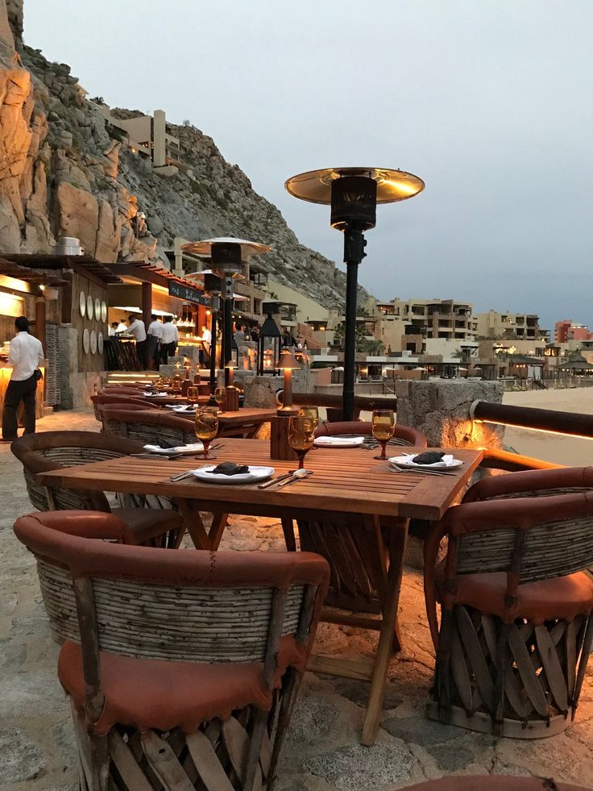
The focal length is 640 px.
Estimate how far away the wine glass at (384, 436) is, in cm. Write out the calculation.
Edge pixels: (383, 409), (385, 459)
Physical size across the view ~ 20.8 cm
Apparent size = sqrt((385 - 383)**2 + (459 - 409)**2) = 50 px
Depth = focal length * physical size / apparent size = 640 * 20.8 / 50 = 266.2 cm
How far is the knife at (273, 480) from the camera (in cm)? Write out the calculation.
Edge pixels: (257, 486), (294, 471)
Physical size across the view ~ 13.6 cm
Apparent size = sqrt((294 - 257)**2 + (486 - 471)**2) = 40 px
Depth = focal length * physical size / apparent size = 640 * 13.6 / 40 = 217.6 cm
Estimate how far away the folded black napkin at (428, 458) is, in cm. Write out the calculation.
Edge pixels: (413, 458), (442, 457)
Physical size across the view ~ 11.6 cm
Apparent size = sqrt((442 - 413)**2 + (458 - 457)**2) = 29 px
Depth = focal length * physical size / apparent size = 640 * 11.6 / 29 = 256.0 cm
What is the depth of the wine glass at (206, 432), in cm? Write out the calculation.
Edge pixels: (206, 405), (206, 458)
Physical size across the view ~ 21.6 cm
Apparent size = 458 - 405 = 53 px
Depth = focal length * physical size / apparent size = 640 * 21.6 / 53 = 260.8 cm
